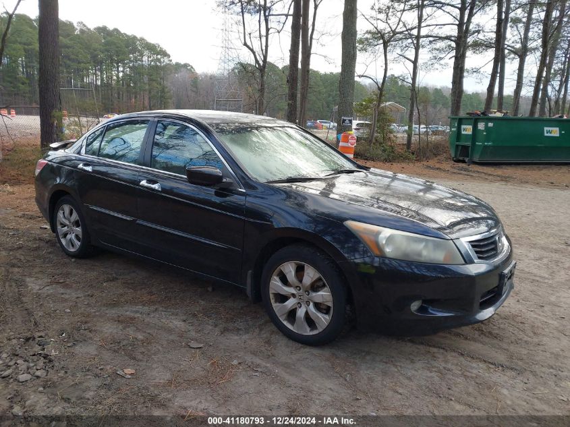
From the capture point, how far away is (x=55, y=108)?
1155cm

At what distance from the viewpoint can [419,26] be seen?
75.6ft

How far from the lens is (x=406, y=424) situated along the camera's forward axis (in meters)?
2.46

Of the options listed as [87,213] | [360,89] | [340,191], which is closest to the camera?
[340,191]

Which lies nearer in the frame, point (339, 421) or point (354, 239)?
point (339, 421)

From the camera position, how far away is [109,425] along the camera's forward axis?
237cm

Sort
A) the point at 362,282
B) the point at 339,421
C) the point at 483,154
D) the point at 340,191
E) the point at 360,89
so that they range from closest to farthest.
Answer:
the point at 339,421 → the point at 362,282 → the point at 340,191 → the point at 483,154 → the point at 360,89

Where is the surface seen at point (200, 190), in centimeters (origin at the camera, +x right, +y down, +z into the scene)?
(-67, -18, 372)

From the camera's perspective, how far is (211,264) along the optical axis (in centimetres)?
370

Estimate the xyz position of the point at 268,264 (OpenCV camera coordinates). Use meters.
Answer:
(-0.12, 0.37, 3.34)

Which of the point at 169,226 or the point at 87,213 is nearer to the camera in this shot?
the point at 169,226

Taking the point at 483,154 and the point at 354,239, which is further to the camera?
the point at 483,154

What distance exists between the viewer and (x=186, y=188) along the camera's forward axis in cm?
381

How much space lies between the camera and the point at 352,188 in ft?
11.8

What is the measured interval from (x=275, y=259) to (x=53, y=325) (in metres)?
1.74

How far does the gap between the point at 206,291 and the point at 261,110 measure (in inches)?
604

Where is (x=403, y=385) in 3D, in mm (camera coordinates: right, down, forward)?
(720, 1043, 2822)

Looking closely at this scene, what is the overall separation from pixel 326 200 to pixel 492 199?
294 inches

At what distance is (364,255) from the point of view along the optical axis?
2922mm

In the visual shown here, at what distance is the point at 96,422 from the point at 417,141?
1987 cm

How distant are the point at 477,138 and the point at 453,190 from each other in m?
13.0

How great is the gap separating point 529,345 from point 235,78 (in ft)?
91.5

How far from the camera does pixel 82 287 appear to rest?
4.26 metres
